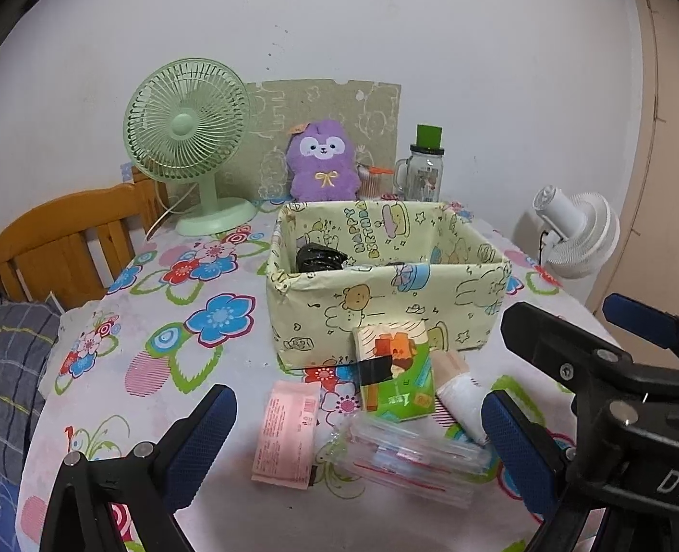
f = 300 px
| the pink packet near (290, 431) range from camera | 18.8 cm |
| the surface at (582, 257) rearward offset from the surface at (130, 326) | 30.1 cm |
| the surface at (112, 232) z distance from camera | 59.8 cm |
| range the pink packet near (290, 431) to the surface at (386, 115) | 67.2 cm |
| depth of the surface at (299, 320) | 20.7 cm |
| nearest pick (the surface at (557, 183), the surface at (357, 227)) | the surface at (357, 227) |
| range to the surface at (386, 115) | 62.1 cm |
